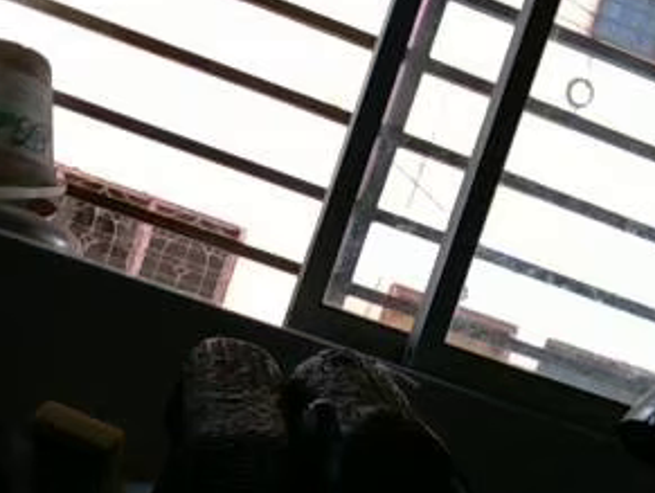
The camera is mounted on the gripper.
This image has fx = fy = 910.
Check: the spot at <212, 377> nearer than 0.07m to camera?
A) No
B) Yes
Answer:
A
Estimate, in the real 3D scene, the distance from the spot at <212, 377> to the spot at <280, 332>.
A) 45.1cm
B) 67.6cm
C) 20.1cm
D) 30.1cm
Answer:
B
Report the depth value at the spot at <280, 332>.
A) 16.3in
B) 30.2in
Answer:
B
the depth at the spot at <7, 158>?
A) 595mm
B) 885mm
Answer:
B
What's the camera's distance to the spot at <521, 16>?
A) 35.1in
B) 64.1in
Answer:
A
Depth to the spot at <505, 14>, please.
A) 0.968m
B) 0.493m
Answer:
A
